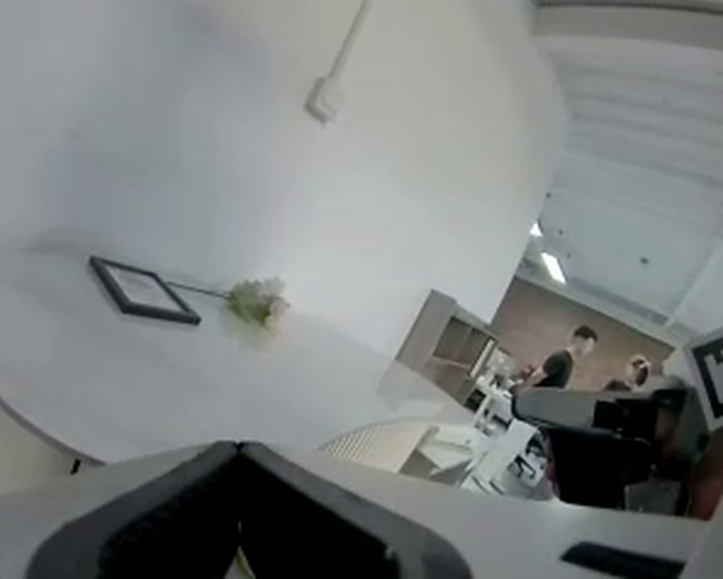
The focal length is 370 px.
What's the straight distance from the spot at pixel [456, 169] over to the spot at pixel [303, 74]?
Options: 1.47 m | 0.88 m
0.88 m
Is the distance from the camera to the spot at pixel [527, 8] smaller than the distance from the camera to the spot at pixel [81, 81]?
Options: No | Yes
No
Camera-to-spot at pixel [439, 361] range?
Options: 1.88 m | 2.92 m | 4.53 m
1.88 m
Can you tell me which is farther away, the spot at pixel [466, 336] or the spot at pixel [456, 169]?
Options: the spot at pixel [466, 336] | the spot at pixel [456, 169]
the spot at pixel [466, 336]
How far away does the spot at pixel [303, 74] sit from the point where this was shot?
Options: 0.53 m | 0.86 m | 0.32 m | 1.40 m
0.86 m
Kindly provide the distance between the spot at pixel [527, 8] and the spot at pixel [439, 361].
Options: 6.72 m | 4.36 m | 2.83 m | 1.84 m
1.84 m
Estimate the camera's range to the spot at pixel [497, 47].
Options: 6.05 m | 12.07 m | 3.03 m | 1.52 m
1.52 m
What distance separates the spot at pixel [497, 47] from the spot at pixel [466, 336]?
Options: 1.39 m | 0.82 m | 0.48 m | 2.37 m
1.39 m
